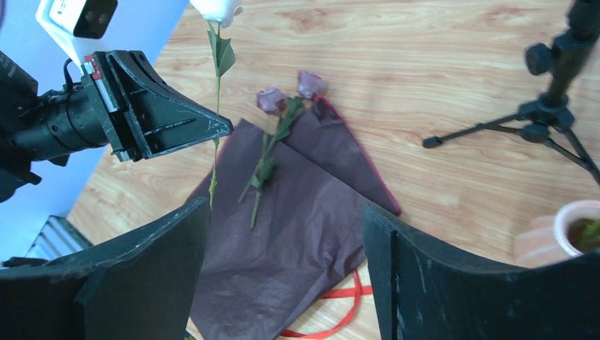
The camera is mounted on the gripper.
If the robot's rightward approach in the camera view was meant to end in line with the vase at <544, 248>, which error did it make, stopped short or overshot? Answer: Stopped short.
If I pad the canvas so the vase at <544, 248> ends up centred, which side needs no padding, right or left? Answer: Left.
Would shoving the black tripod at <561, 59> leftward bring it closer to the middle of the picture? Answer: Yes.
